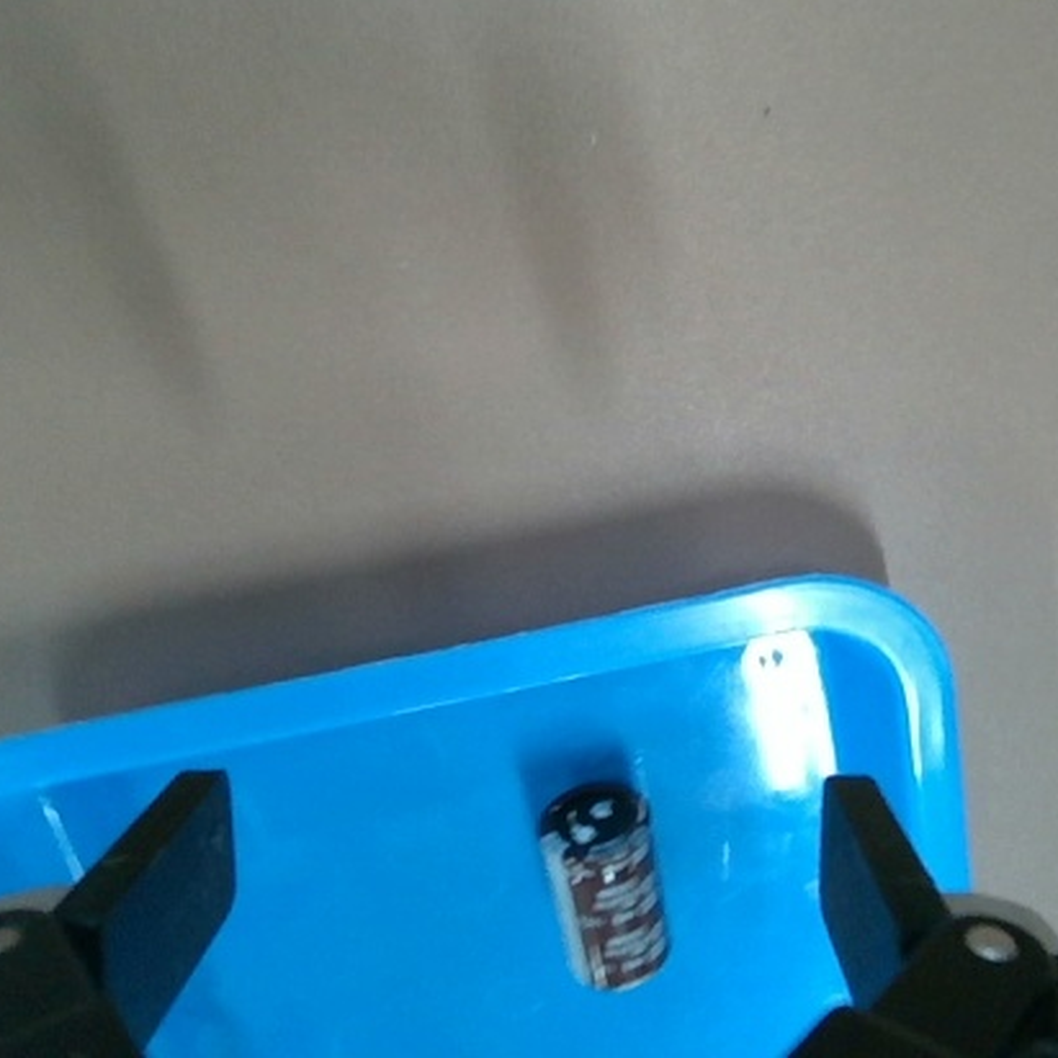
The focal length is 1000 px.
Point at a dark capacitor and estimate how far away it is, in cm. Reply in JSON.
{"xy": [606, 879], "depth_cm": 25.3}
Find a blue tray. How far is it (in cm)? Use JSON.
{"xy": [353, 763], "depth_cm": 27.2}
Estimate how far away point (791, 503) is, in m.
0.26
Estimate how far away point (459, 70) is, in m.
0.22
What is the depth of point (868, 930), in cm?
12.3
